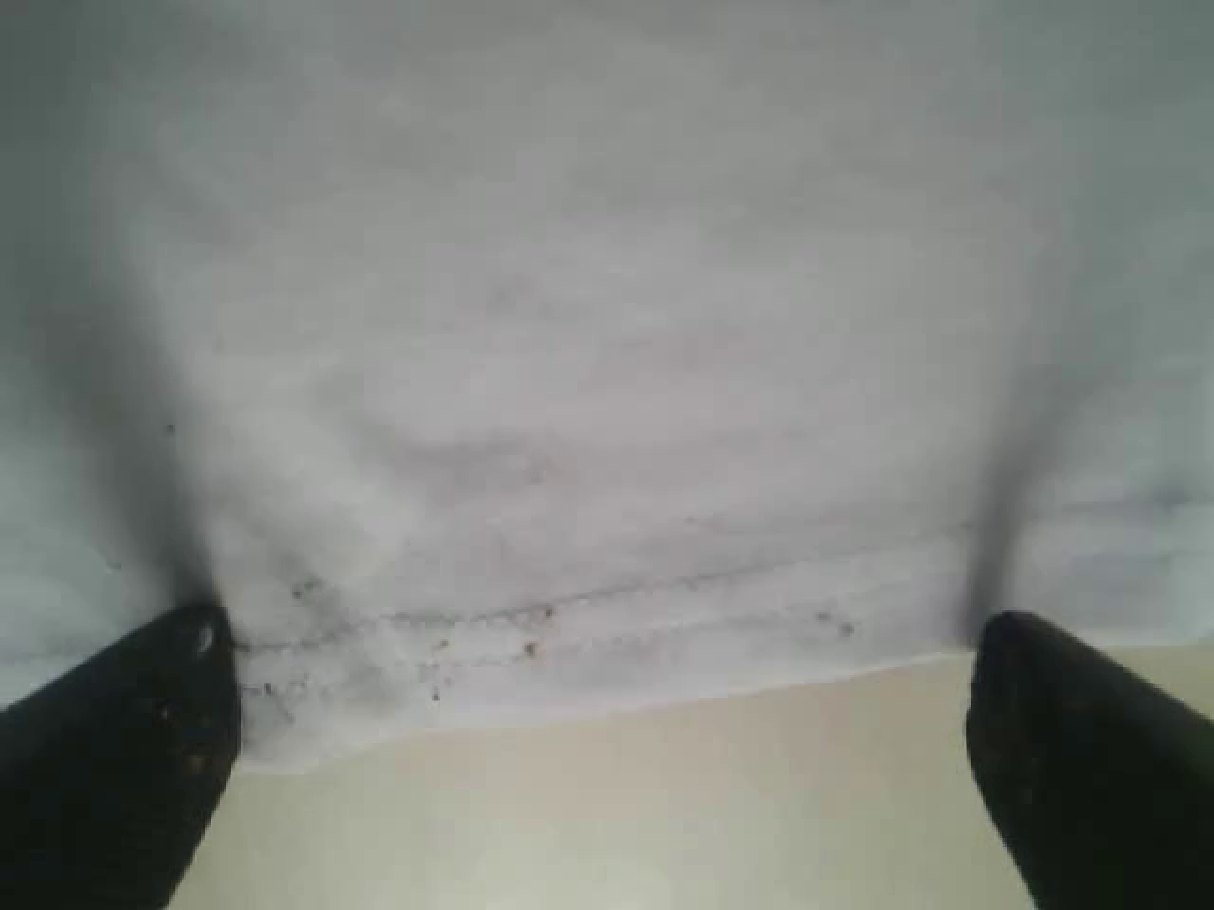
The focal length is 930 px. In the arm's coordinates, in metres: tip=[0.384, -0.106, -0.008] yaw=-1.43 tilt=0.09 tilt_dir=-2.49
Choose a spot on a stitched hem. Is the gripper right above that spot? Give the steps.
Stitched hem: pixel (571, 636)
Where the gripper would land: (595, 590)
Offset right in the picture ≈ -0.003 m
Offset up in the picture ≈ -0.008 m
Picture right, in the arm's axes = (cos(yaw), sin(yaw)) = (cos(-1.43), sin(-1.43)) = (0.140, -0.990)
Picture up, in the arm's axes = (-sin(yaw), cos(yaw)) = (0.990, 0.140)
Move = offset right × picture right + offset up × picture up = -0.003 × (0.140, -0.990) + (-0.008) × (0.990, 0.140) = (-0.008, 0.002) m
Goal = tip + move = (0.384, -0.106) + (-0.008, 0.002) = (0.376, -0.104) m
Distance to move = √((-0.008)² + 0.002²) = 0.008 m
Lined up (within 0.02 m)? 0.008 < 0.02, so yes
